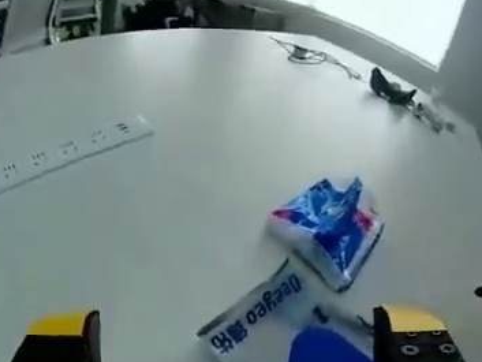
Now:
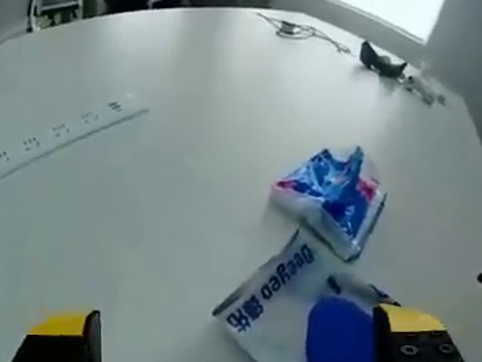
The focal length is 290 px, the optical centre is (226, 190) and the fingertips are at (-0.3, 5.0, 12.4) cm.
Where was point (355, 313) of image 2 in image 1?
[340, 343]
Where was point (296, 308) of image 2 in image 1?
[282, 333]
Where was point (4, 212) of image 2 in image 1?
[10, 222]
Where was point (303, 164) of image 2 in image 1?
[302, 193]
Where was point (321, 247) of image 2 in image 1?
[311, 277]
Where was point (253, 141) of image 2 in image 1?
[256, 168]
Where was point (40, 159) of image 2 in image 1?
[48, 173]
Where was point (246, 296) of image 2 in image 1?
[231, 320]
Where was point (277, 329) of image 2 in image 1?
[260, 354]
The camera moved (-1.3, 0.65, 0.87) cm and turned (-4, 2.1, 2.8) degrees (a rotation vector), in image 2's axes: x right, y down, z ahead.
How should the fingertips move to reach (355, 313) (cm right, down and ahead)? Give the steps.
Same point in image 1: (340, 343)
Lens distortion: large, but it mostly cancels out here
Without the rotation = (340, 343) rotated by (4, -2.1, -2.8) degrees = (331, 311)
Shift in x = 331 - 355 = -24 px
Pixels from centre = 331 - 226 = 105 px
Depth = (focal length × move right - pixels from centre × move ahead) / shift = (290 × (-1.3) - 105 × 0.87) / (-24) = (-377 - 91.35) / (-24) = -468.35 / (-24) = 19.5 cm
Right of the camera ≈ 10.0 cm
Down from the camera ≈ 9.6 cm
From the fingertips = (right, down, depth) - fingertips = (10.0, 9.6, 19.5) - (-0.3, 5.0, 12.4) = (10.3, 4.6, 7.1) cm
Would closing now pinch that exact spot? no
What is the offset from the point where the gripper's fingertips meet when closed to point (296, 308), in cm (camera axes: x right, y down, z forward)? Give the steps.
Same point in image 1: (282, 333)
Lens distortion: large, but it mostly cancels out here
Without the rotation = (282, 333) rotated by (4, -2.1, -2.8) degrees = (276, 305)
Shift in x = 276 - 296 = -20 px
Pixels from centre = 276 - 226 = 50 px
Depth = (focal length × move right - pixels from centre × move ahead) / shift = (290 × (-1.3) - 50 × 0.87) / (-20) = (-377 - 43.5) / (-20) = -420.5 / (-20) = 21.0 cm
Right of the camera ≈ 5.5 cm
Down from the camera ≈ 9.2 cm
From the fingertips = (right, down, depth) - fingertips = (5.5, 9.2, 21.0) - (-0.3, 5.0, 12.4) = (5.8, 4.2, 8.6) cm
Would closing now pinch that exact spot? no
